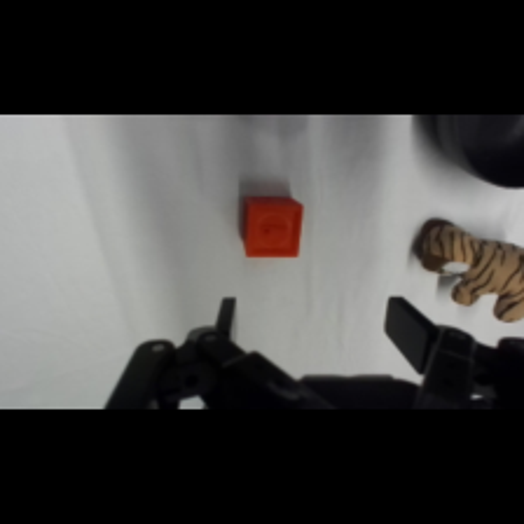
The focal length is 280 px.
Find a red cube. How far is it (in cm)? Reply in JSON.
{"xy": [272, 225], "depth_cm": 28.2}
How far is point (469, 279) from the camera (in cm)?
32.9
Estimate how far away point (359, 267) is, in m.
0.365
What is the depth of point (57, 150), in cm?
28.7
